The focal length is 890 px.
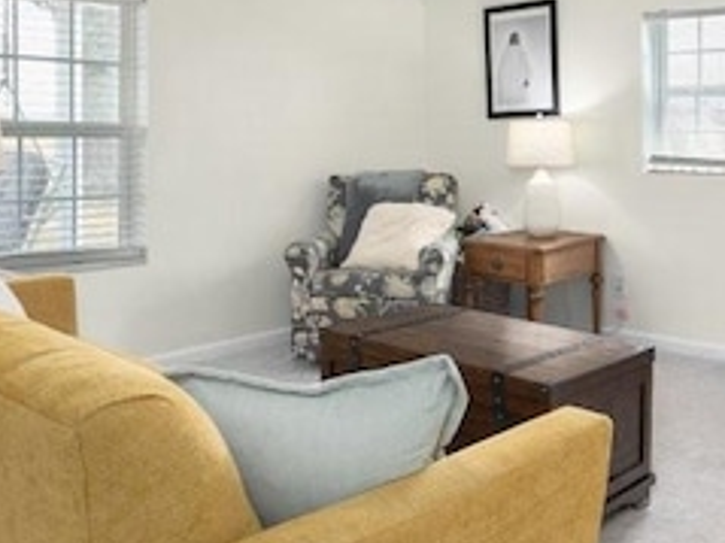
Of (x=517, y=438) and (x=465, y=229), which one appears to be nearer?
(x=517, y=438)

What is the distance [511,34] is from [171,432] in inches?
166

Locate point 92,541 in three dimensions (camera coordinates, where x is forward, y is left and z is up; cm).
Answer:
(124, 32, -32)

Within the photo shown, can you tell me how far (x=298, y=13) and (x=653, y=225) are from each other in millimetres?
2277

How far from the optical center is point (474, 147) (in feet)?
17.6

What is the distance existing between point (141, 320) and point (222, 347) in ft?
1.55

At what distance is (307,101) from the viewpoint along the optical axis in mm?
5024

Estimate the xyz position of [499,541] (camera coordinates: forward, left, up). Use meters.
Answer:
(1.62, -0.25, -0.47)

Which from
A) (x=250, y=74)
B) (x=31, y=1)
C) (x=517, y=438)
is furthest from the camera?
(x=250, y=74)

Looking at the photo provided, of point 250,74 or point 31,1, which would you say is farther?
point 250,74

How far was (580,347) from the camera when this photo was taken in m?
2.84

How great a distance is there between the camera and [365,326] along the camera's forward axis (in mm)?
3313

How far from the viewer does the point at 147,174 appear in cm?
443

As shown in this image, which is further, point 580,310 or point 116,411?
point 580,310

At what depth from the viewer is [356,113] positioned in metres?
5.28

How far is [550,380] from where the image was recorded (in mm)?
2508

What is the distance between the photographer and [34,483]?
51.3 inches

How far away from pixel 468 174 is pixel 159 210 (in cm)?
189

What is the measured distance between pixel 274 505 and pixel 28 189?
305 centimetres

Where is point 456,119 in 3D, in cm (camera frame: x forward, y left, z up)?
(547, -60, 96)

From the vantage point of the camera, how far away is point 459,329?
125 inches

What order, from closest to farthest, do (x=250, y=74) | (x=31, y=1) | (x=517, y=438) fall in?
(x=517, y=438) < (x=31, y=1) < (x=250, y=74)

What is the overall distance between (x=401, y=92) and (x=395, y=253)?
142cm
